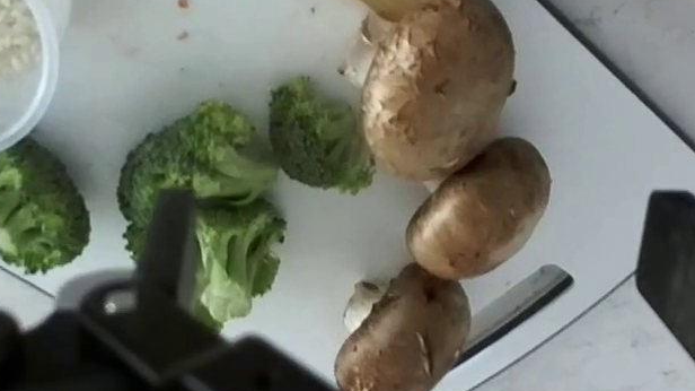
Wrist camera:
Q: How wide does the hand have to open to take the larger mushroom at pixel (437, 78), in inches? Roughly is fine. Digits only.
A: 2
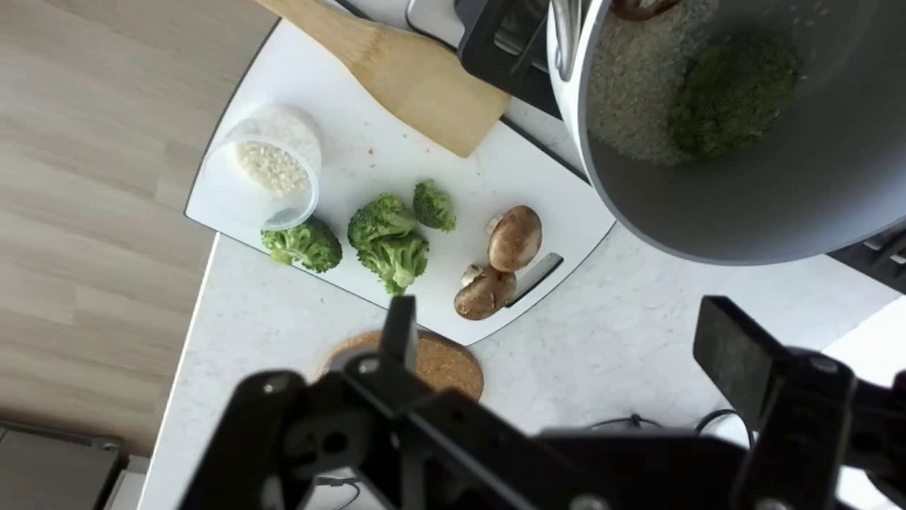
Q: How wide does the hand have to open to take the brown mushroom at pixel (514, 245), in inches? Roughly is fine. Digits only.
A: 2
